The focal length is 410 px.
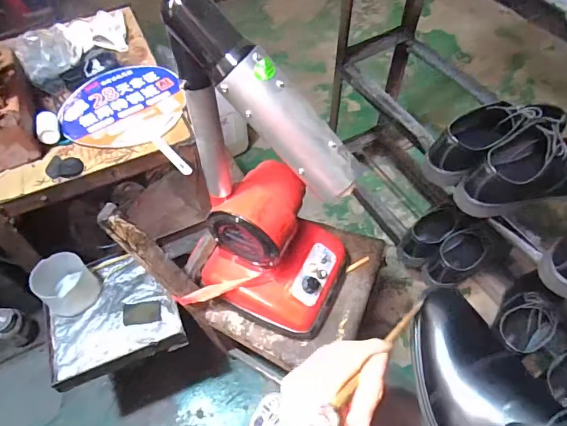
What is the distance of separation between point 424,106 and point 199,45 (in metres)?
1.255

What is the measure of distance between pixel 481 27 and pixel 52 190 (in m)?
1.603

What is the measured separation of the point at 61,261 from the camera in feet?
2.413

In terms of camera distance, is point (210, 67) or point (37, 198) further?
point (37, 198)

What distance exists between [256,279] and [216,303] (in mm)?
104

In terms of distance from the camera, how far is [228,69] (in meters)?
0.378

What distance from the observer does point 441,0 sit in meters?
1.663

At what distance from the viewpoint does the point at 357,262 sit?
29.35 inches

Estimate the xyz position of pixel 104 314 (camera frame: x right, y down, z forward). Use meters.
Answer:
(-0.322, 0.183, 0.730)

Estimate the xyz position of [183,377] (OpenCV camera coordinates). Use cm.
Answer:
(-22.5, 36.9, 91.7)

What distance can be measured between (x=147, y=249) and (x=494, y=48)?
157.5cm

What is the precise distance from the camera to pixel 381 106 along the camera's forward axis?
82.5 cm

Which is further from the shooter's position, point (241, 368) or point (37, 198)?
point (241, 368)

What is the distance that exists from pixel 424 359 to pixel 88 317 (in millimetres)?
585

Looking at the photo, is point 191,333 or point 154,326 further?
point 191,333

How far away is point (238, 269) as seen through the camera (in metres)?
0.688

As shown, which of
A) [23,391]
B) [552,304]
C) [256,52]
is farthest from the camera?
[23,391]

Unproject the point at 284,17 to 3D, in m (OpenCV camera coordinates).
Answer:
(0.004, -0.841, 1.775)

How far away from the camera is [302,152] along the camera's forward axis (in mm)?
417

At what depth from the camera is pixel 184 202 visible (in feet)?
2.977

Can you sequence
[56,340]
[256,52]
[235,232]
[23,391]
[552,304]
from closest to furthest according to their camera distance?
[256,52]
[235,232]
[56,340]
[552,304]
[23,391]

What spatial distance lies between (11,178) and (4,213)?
58mm

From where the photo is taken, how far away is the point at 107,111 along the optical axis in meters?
0.714
